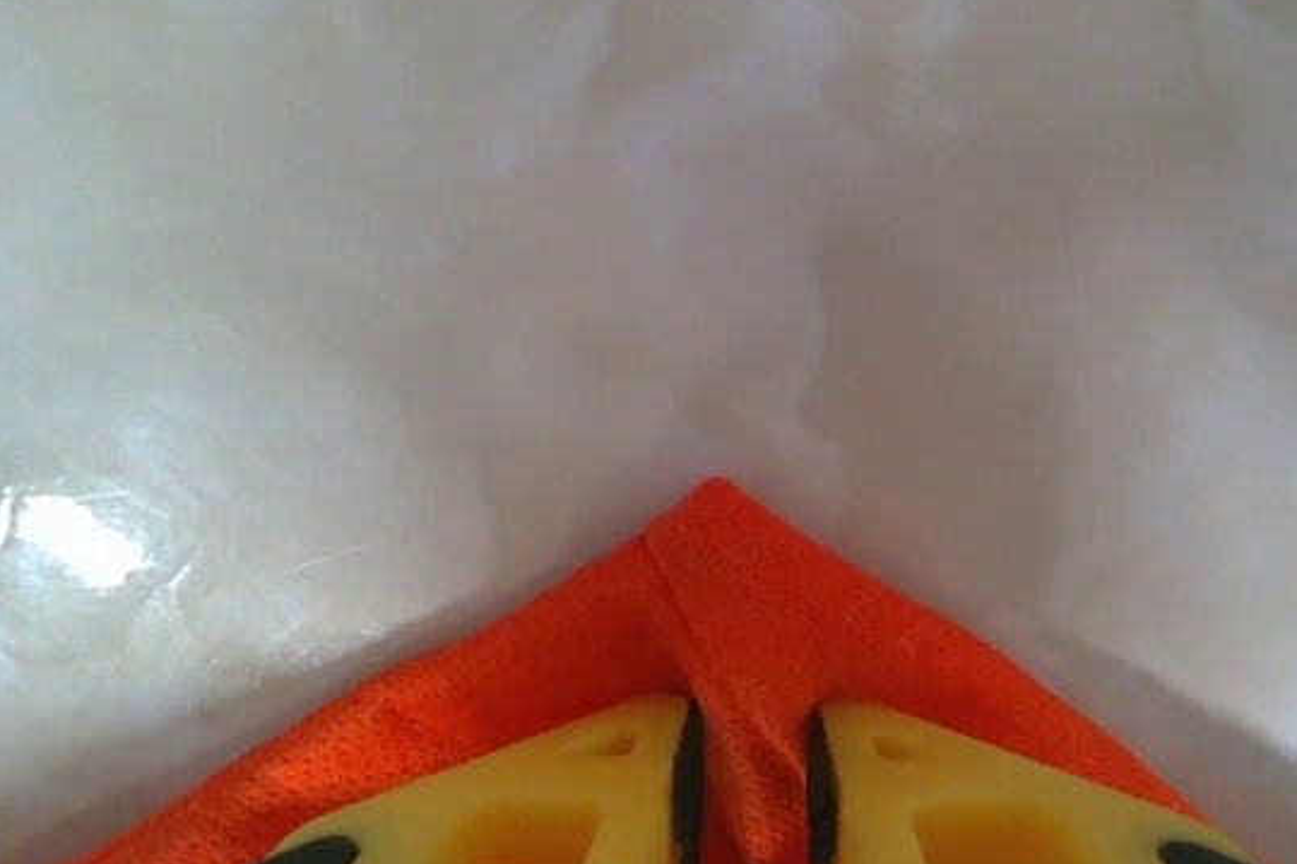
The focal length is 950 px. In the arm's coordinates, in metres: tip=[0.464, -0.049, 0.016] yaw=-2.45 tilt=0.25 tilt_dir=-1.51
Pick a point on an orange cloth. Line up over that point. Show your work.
Orange cloth: at (725, 607)
Spot straight below the gripper: (757, 743)
Gap right in the picture ≈ -0.003 m
Gap up in the picture ≈ 0.017 m
Picture right, in the arm's axes = (cos(yaw), sin(yaw)) = (cos(-2.45), sin(-2.45)) = (-0.770, -0.638)
Picture up, in the arm's axes = (-sin(yaw), cos(yaw)) = (0.638, -0.770)
Move = gap right · picture right + gap up · picture up = -0.003 · (-0.770, -0.638) + 0.017 · (0.638, -0.770) = (0.013, -0.011) m
Target = tip + move = (0.464, -0.049) + (0.013, -0.011) = (0.477, -0.060) m
Distance to move = √(0.013² + (-0.011)²) = 0.017 m
Lined up before the move (within 0.02 m)? 0.017 < 0.02, so yes
